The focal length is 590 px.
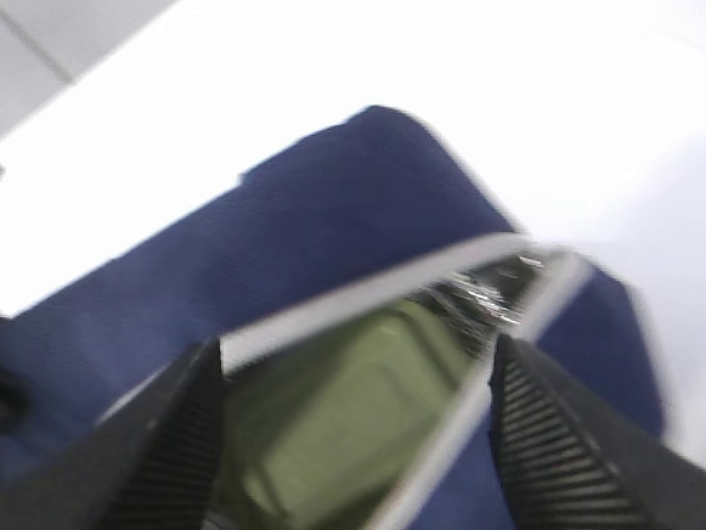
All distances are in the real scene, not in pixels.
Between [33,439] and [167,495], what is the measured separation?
105 mm

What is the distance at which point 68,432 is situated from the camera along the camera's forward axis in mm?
167

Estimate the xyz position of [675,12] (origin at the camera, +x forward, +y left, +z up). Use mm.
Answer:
(410, -223, 175)

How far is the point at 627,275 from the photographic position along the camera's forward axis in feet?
1.158

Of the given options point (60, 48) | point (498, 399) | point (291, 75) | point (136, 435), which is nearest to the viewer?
point (136, 435)

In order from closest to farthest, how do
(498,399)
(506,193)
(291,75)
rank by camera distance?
(498,399) < (506,193) < (291,75)

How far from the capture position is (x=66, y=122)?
1.987ft

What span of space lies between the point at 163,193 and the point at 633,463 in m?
0.486

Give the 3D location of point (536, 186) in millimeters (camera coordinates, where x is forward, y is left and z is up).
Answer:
(397, -123, 52)

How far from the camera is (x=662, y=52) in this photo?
16.10 inches

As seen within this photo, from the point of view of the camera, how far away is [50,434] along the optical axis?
170 mm

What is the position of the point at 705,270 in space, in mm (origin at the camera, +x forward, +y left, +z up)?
(339, -200, -3)

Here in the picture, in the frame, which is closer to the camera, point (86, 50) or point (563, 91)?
point (563, 91)

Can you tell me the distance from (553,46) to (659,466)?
42.7cm

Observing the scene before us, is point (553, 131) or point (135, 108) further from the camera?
point (135, 108)

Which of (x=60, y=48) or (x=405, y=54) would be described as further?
(x=60, y=48)

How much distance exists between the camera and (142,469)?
3.19 inches

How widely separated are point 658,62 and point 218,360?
0.405 m

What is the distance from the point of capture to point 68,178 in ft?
1.858

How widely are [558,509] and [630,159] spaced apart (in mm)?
346

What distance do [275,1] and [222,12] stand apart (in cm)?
5.8

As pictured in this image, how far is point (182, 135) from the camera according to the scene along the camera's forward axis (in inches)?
21.10

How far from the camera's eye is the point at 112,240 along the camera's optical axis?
509 millimetres
